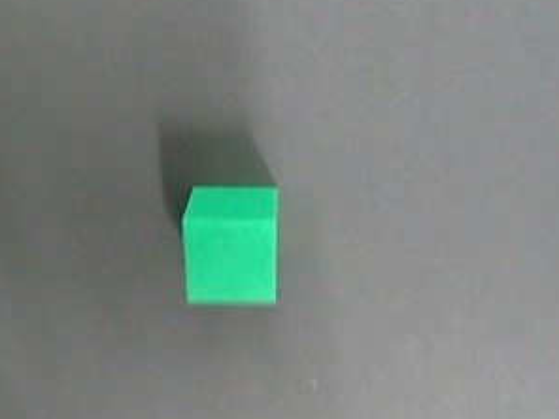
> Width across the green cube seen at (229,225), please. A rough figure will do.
My estimate is 3 centimeters.
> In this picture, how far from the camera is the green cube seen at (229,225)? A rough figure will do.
28 centimeters, roughly.
